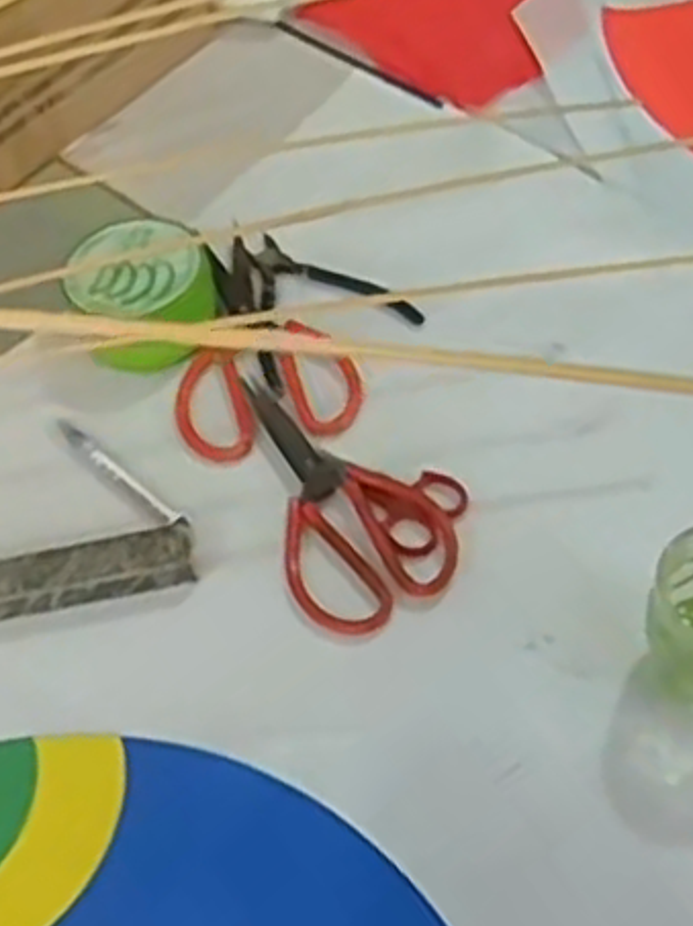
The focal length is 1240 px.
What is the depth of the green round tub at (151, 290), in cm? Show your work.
Opposite edges: (64, 293), (217, 293)
True size ~ 10.9 cm
Size in the image = 217 - 64 = 153 px
Distance = focal length * true size / size in the image = 1240 * 10.9 / 153 = 88.3 cm
